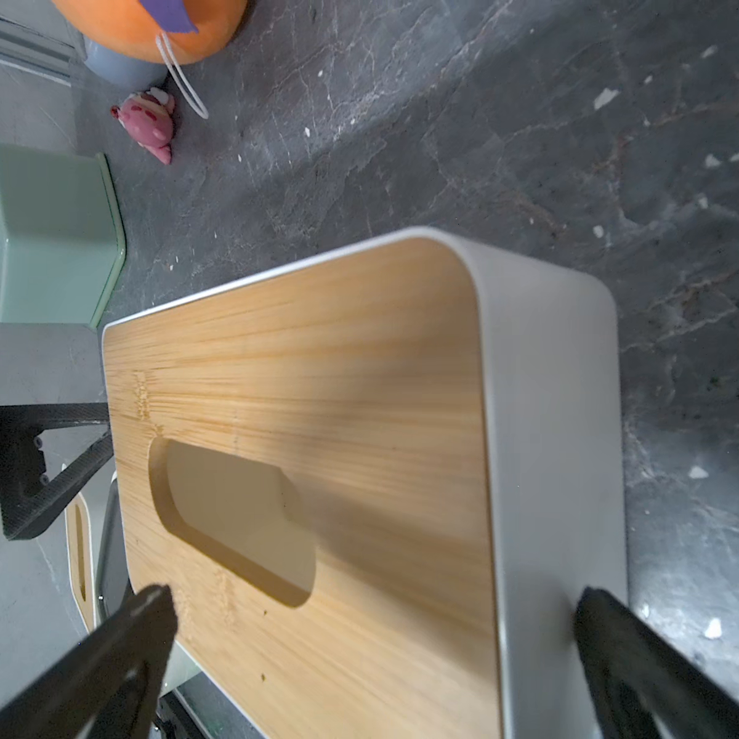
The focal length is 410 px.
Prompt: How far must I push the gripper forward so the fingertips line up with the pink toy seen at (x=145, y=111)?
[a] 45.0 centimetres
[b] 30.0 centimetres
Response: [b] 30.0 centimetres

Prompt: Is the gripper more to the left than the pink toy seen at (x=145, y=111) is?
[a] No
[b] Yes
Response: [a] No

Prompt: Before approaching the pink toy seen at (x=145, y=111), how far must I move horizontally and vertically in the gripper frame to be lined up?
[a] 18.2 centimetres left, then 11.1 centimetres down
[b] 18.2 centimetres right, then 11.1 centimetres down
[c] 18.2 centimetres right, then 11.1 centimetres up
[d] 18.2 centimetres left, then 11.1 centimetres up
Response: [d] 18.2 centimetres left, then 11.1 centimetres up

